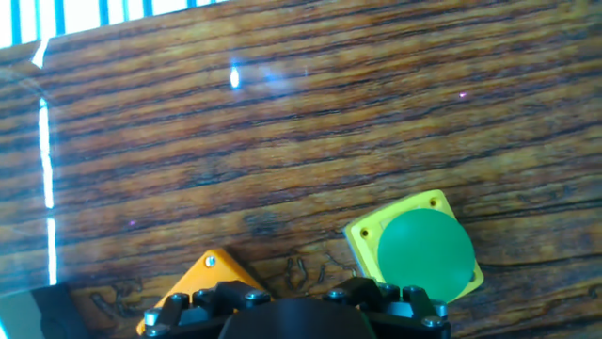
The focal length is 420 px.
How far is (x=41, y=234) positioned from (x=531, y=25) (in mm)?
457

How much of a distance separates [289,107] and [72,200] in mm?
197

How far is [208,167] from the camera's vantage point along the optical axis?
0.361 meters

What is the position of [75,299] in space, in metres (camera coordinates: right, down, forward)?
(-0.185, 0.109, 0.346)

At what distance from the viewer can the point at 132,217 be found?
0.355 m

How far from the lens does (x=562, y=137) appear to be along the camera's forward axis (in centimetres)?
36.3

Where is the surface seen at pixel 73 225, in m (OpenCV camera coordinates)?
(-0.191, 0.050, 0.354)

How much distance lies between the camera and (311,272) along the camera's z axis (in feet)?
1.142

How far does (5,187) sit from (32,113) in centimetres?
6.7

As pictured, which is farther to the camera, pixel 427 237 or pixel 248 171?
pixel 248 171

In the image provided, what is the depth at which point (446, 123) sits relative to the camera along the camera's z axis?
36.5 cm

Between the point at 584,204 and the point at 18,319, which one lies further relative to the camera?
the point at 584,204

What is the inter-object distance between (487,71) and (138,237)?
1.081 ft

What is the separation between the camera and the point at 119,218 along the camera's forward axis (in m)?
0.355

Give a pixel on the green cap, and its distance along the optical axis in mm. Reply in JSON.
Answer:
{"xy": [425, 253], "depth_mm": 267}

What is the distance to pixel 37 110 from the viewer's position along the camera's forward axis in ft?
1.209

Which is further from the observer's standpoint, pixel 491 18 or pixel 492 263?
pixel 491 18

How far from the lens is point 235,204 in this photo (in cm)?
35.6
